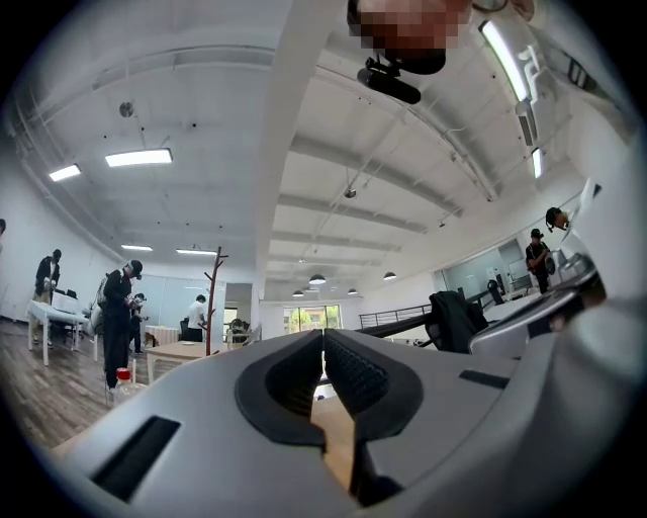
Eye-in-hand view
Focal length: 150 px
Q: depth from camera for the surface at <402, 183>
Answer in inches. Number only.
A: 118
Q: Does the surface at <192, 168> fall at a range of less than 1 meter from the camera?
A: No.
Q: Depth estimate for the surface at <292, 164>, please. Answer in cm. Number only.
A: 246
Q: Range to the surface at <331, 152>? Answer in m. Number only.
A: 2.32
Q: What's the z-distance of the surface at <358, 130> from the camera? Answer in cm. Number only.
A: 196
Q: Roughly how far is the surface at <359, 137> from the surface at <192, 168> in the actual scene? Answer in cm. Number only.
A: 299
